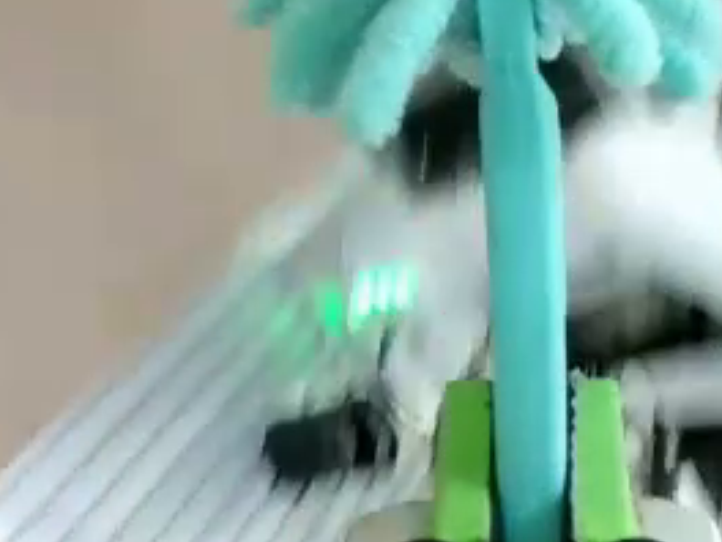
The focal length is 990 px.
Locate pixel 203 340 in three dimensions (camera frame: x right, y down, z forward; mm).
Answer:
(-145, 66, 912)

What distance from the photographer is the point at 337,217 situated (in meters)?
1.105

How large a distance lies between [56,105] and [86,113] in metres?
0.026

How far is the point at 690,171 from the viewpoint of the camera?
2.741 ft

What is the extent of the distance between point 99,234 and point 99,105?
0.098 m

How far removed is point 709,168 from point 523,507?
0.782 m

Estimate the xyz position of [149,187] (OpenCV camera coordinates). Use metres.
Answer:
(-0.155, -0.059, 0.713)

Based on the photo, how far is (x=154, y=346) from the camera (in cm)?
86.7

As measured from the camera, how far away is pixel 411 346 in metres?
1.062

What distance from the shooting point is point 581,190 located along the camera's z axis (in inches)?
33.72

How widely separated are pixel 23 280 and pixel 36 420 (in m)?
0.089

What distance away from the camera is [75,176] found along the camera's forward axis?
26.03 inches

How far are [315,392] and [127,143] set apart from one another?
0.392 meters

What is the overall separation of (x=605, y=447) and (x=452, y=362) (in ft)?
3.125

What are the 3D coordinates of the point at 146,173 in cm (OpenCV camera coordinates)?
(-15.7, -6.9, 71.2)

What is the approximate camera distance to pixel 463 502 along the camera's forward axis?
0.389 ft

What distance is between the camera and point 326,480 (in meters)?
0.908

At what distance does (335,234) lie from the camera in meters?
1.095

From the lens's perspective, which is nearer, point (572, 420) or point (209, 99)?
point (572, 420)
